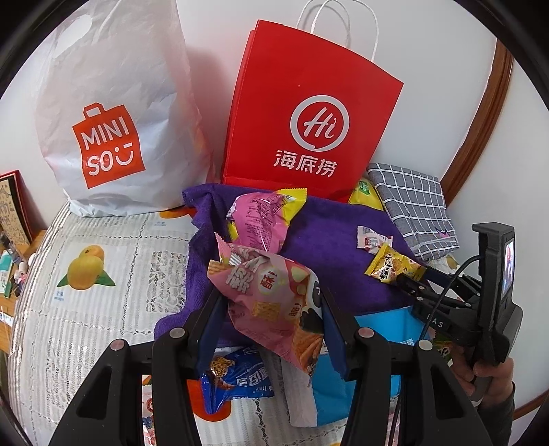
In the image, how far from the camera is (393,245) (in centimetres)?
33.7

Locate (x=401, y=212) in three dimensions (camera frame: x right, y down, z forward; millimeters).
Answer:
(261, -51, 361)

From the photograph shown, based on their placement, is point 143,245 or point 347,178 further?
point 347,178

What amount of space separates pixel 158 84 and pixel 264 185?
0.675 ft

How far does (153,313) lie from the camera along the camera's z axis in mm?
175

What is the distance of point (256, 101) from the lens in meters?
0.21

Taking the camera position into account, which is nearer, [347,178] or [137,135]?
[137,135]

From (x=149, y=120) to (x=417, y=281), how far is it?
347mm

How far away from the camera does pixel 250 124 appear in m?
0.23

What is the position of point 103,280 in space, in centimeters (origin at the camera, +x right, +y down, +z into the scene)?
(-18.7, 4.6, 17.8)

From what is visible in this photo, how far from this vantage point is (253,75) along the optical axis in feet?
0.61

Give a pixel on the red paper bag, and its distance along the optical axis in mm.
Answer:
(309, 113), 233 mm

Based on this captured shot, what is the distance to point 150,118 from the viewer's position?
165mm

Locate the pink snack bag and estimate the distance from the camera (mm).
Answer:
[271, 302], 103 mm

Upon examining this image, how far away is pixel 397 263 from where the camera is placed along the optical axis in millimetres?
263

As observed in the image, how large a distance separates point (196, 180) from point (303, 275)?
230mm

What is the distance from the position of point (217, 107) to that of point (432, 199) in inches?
22.77

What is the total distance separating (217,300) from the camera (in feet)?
0.32

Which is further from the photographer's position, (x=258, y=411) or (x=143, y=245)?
(x=143, y=245)
